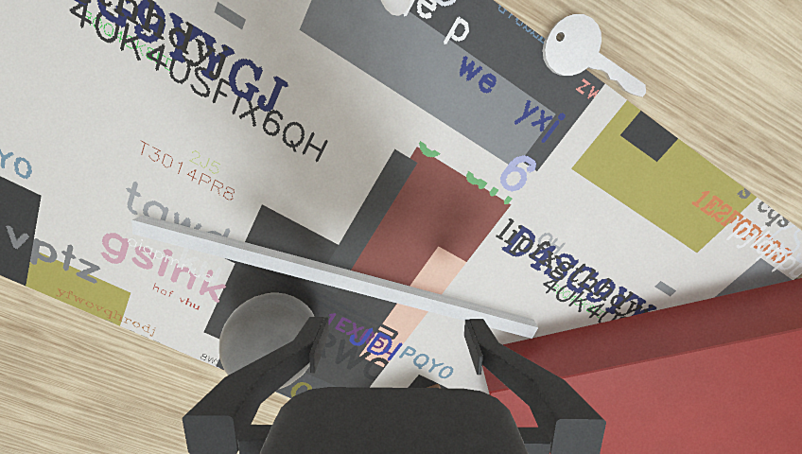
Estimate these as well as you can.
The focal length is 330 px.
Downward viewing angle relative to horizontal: 67 degrees
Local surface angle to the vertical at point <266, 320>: 26 degrees
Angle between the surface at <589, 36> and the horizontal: 0 degrees
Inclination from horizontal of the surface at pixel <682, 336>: 90 degrees
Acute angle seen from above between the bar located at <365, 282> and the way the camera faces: 77 degrees
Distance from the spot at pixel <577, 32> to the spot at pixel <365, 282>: 6.8 inches
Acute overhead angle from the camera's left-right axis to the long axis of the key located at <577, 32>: 20 degrees
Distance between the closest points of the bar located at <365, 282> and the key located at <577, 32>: 5.6 inches
